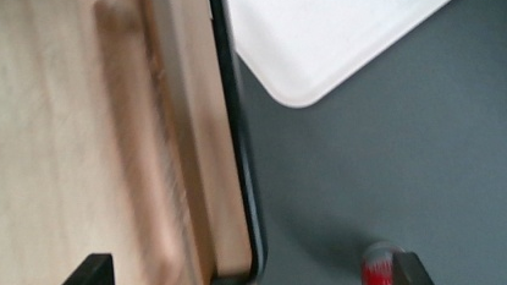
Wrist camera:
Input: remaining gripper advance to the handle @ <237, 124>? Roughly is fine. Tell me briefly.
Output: 7 cm.
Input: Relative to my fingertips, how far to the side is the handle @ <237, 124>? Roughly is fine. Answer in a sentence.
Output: That's 1 cm left.
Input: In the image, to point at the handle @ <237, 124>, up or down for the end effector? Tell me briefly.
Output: Up, as the camera sees it.
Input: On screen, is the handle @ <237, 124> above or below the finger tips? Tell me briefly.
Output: In the picture, the handle @ <237, 124> is above the finger tips.
